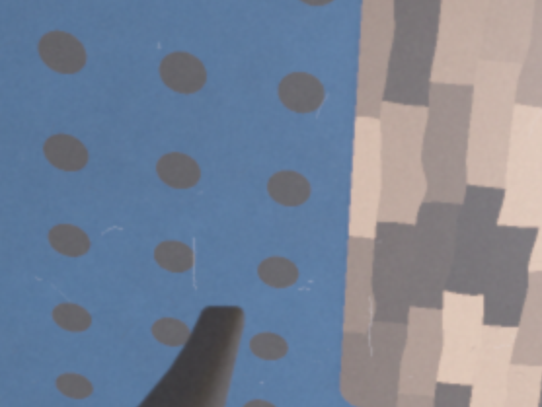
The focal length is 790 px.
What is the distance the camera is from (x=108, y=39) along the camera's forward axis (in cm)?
28.7

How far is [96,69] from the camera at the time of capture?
29.5 cm

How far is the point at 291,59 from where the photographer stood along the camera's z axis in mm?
279

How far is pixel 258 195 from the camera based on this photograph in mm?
316

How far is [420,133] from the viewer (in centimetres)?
28.7

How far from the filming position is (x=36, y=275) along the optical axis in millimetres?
359

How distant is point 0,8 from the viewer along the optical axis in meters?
0.287

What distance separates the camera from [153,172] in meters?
0.318

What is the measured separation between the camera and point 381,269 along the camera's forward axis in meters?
0.327
